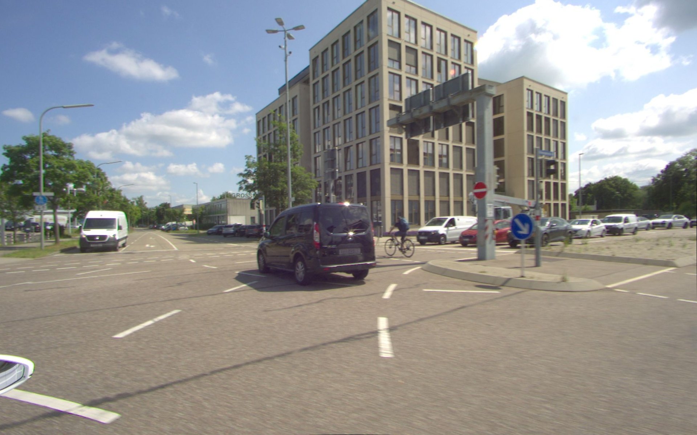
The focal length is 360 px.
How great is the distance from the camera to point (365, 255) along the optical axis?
805cm

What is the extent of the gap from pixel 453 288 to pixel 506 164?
5707 centimetres

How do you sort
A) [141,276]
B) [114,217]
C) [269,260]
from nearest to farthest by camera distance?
[269,260] < [141,276] < [114,217]

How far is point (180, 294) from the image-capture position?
7.56 m

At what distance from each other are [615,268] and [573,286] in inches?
198

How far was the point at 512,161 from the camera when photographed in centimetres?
5799

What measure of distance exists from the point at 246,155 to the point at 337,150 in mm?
16056

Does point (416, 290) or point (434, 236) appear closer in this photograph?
point (416, 290)

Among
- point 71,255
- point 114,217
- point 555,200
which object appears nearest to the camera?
point 71,255

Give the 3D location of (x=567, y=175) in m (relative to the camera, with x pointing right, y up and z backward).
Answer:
(39.47, 8.47, -64.19)

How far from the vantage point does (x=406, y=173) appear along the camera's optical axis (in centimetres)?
4182

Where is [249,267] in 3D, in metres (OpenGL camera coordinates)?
(-3.41, -1.44, -12.25)

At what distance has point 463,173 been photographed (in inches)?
1883

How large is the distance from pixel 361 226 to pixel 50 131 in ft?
93.0

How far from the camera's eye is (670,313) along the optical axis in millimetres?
5916

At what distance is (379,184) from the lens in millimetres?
41362

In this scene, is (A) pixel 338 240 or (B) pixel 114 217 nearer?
(A) pixel 338 240

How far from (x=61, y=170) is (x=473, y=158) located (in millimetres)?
44882

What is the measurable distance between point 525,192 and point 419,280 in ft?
178

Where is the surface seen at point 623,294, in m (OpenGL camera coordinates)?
(5.65, -1.40, -7.35)

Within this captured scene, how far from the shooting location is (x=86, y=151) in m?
25.9

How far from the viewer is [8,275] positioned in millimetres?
11589

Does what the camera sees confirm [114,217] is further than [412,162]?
No
